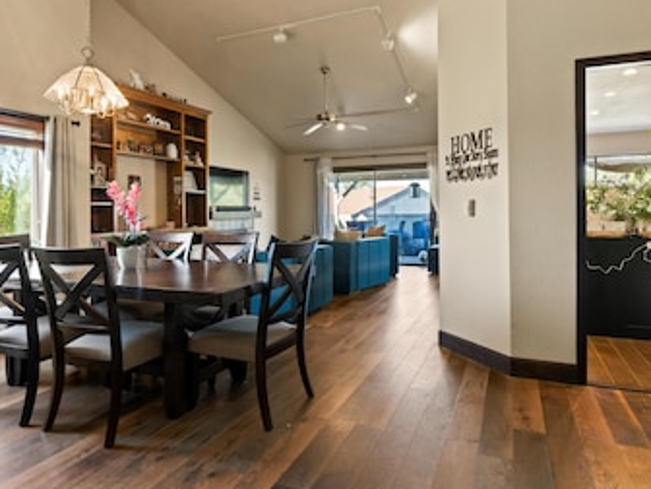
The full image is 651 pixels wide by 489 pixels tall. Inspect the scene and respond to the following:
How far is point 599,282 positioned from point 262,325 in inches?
120

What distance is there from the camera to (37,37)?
401 centimetres

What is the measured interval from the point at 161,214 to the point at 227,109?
7.60 ft

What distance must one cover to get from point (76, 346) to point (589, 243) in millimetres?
3815

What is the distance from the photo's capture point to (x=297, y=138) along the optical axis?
865 cm

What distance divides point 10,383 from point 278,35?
176 inches

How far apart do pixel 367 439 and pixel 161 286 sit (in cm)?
125

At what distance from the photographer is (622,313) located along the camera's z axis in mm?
3582

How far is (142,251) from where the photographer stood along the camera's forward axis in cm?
290

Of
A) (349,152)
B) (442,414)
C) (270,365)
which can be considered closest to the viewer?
(442,414)

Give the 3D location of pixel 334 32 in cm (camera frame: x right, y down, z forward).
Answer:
(15, -273, 545)

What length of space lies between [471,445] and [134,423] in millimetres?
1678

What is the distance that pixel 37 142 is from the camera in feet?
14.0

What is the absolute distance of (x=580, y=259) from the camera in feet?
8.58

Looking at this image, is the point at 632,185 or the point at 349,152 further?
the point at 349,152

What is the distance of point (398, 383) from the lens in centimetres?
278

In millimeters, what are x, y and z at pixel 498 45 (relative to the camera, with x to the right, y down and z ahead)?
(1173, -1330, 2739)

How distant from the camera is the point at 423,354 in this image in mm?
3318

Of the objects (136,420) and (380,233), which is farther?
(380,233)

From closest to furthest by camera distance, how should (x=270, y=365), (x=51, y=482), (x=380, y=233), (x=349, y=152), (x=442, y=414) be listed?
(x=51, y=482) → (x=442, y=414) → (x=270, y=365) → (x=380, y=233) → (x=349, y=152)

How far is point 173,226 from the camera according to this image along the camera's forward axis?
634cm

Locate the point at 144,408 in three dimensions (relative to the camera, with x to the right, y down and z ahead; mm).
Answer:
(-964, 882, 2574)
